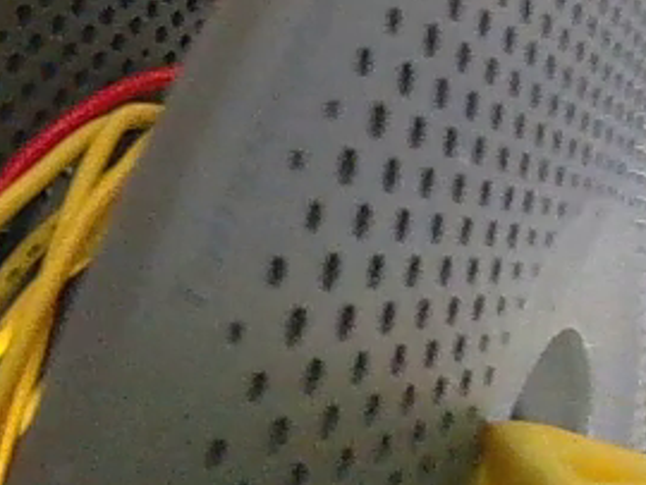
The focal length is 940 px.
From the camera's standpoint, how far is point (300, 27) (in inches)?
2.49

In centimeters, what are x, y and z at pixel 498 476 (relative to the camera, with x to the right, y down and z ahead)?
(1.6, 2.1, 9.3)

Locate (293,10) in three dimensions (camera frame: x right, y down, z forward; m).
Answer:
(-0.002, -0.016, 0.063)

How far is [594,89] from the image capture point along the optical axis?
119mm

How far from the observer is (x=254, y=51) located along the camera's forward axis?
0.061 meters

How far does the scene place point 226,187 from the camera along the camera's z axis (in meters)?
0.060

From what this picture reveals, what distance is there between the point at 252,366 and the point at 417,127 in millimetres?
27

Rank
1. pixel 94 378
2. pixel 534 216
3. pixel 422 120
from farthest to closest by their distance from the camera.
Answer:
pixel 534 216 > pixel 422 120 > pixel 94 378

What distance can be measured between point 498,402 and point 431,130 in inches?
1.54

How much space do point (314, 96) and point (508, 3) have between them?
0.108 feet

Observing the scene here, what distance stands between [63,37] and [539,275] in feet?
0.221

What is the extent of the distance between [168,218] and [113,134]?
7.0 cm

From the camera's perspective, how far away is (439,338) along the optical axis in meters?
0.093

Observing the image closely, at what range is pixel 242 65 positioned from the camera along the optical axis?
0.061 metres

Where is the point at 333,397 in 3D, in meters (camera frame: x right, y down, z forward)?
(0.001, 0.012, 0.079)

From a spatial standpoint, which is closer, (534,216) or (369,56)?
(369,56)

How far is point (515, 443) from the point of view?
0.298ft

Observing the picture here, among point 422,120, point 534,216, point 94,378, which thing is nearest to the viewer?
point 94,378

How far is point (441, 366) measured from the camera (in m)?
0.095

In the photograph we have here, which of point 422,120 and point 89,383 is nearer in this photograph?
point 89,383

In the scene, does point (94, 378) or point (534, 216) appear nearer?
point (94, 378)

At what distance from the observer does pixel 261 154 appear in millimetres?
62

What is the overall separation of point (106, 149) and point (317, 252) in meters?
0.059
